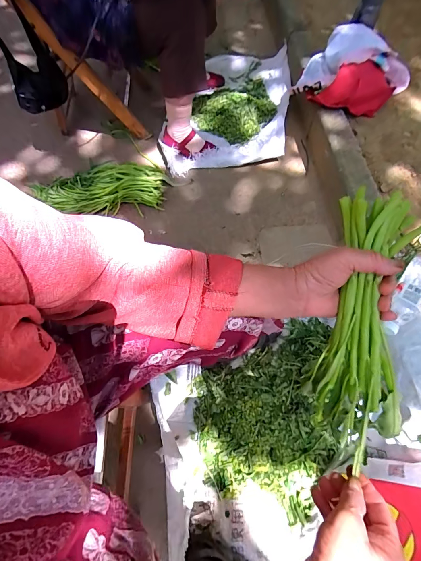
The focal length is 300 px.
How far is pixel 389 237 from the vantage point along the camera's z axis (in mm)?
305

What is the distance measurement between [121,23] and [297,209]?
67.4 cm

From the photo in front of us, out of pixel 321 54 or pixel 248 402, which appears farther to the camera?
pixel 321 54

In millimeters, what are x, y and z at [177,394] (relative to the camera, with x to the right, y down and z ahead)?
(-81, 274, 733)

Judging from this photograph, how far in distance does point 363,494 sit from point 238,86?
1.283 m

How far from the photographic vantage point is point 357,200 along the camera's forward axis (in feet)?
0.990

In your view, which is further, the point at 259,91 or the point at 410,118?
the point at 259,91

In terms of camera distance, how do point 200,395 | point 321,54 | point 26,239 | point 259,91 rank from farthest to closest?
1. point 259,91
2. point 321,54
3. point 200,395
4. point 26,239

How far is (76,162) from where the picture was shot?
99.8 cm

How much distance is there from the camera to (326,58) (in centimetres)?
94.0

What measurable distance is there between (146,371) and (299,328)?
1.680 ft

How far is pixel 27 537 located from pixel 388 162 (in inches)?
45.70

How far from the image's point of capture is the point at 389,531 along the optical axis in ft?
0.898

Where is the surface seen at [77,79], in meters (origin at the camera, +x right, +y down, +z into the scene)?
(-0.383, -0.579, 0.837)

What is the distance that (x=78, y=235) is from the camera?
0.270 metres

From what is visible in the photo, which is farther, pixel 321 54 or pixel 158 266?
pixel 321 54

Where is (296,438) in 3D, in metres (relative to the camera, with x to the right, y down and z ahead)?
(0.199, 0.363, 0.705)

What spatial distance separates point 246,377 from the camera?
0.756 meters

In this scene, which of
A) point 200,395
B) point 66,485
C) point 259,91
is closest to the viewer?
point 66,485

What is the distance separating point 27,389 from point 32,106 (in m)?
0.894

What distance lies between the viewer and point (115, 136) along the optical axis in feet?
3.471

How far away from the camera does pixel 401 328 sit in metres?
0.672

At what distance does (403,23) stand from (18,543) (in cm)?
193.9
